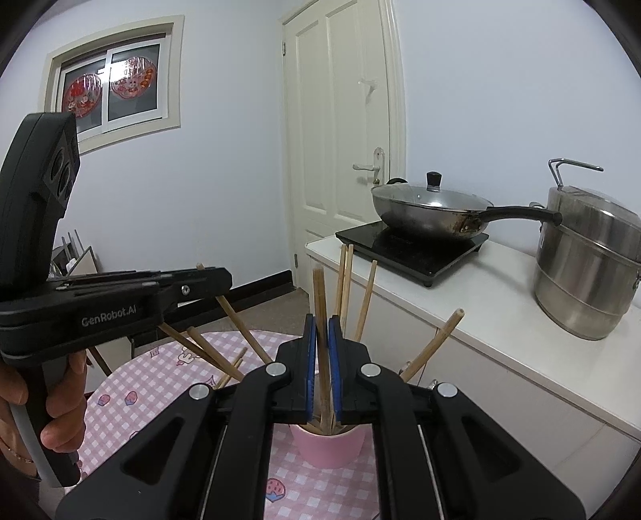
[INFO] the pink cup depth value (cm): 17
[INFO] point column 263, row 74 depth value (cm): 126
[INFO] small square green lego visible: No.
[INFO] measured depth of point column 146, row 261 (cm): 128
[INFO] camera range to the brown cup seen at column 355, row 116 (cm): Not in this picture.
